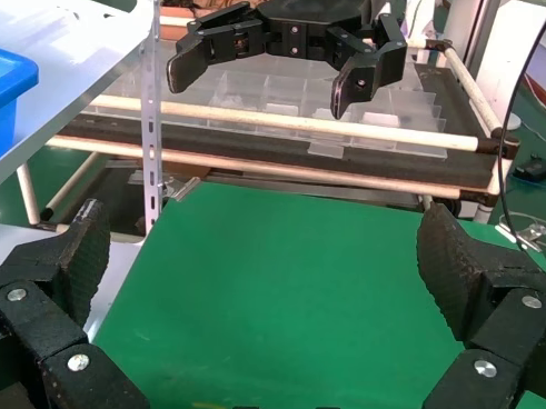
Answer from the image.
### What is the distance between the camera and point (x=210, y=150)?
around 1010 millimetres

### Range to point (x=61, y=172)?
around 1758 millimetres

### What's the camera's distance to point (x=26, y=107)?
around 423 millimetres

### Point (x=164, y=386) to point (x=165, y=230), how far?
around 264 millimetres

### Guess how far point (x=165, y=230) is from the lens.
around 719 millimetres

